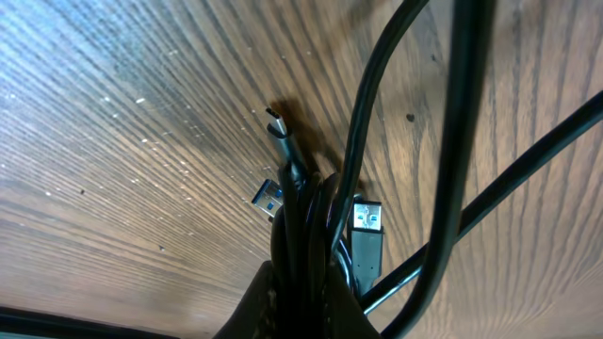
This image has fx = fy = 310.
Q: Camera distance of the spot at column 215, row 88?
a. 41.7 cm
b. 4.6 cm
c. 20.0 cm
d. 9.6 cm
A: d
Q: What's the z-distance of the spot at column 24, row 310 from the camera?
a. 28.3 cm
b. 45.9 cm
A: a
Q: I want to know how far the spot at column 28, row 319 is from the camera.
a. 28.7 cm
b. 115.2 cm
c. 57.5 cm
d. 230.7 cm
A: a
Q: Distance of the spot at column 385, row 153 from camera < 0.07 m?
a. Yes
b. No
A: b
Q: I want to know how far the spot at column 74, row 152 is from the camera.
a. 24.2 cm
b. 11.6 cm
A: b
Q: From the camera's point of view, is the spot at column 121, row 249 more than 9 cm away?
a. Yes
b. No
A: a
